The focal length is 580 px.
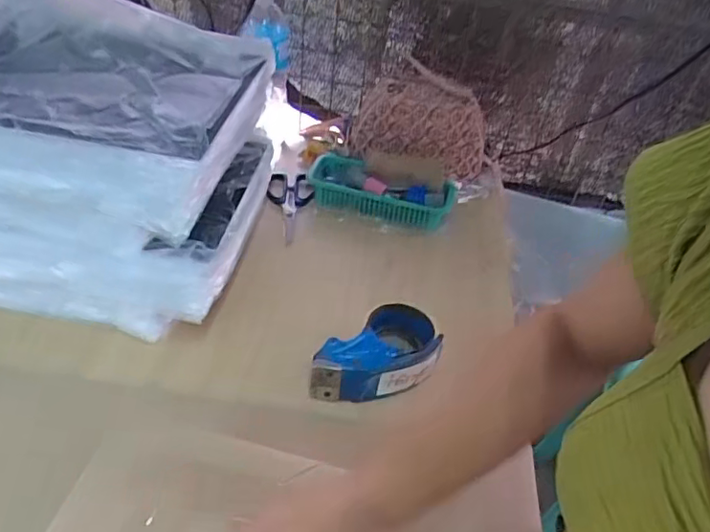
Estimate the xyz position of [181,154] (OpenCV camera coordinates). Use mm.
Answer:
(-165, -106, 547)

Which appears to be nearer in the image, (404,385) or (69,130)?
(69,130)

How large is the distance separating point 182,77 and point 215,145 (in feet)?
0.493

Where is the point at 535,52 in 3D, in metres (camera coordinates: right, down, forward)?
(0.341, -0.404, 1.087)

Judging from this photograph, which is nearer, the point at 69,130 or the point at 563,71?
the point at 69,130

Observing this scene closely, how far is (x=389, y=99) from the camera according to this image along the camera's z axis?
37.52 inches

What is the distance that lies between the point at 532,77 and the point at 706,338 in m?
0.975

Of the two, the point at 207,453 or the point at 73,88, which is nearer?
the point at 207,453

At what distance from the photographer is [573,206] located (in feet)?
4.067

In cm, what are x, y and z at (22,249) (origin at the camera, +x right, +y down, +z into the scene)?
(-36.9, -1.9, 63.9)

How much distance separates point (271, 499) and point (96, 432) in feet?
0.970

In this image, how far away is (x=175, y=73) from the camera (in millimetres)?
682

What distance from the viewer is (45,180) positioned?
56.6cm

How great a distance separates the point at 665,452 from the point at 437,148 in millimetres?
793

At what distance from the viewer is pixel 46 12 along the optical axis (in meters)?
0.648

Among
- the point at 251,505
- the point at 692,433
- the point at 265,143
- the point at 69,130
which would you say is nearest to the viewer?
the point at 692,433

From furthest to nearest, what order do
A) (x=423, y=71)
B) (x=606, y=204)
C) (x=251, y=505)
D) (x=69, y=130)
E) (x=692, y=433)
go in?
(x=606, y=204) → (x=423, y=71) → (x=69, y=130) → (x=251, y=505) → (x=692, y=433)

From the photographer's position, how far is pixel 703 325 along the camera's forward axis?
24.1cm

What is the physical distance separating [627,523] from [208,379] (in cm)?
50.7

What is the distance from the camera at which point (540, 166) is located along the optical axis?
3.825ft

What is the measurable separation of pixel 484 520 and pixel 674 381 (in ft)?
1.283

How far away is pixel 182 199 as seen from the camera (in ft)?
1.849

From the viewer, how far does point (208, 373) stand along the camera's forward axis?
668mm
